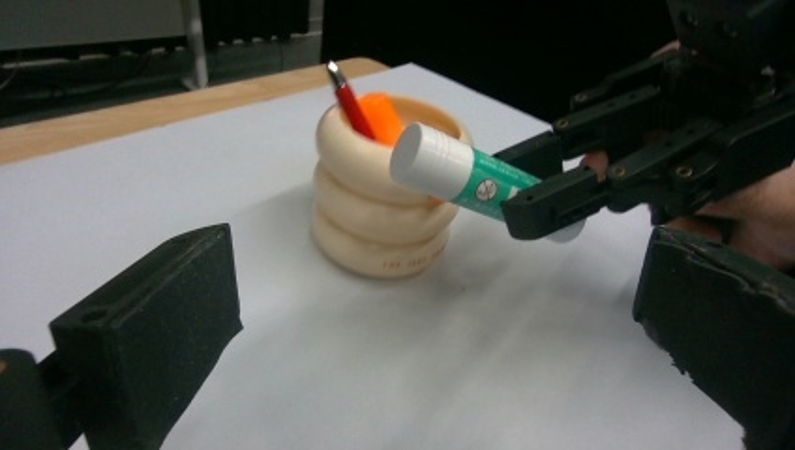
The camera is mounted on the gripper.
If something moved straight from the lens to each object at the same pace, which trip, to the red pen at 344,92 or the glue stick at 443,167, would be quicker?
the glue stick
If a point cloud filter discards everything nearer than a cutoff distance, which of the red pen at 344,92 or the glue stick at 443,167 could survive while the other is cut?
the red pen
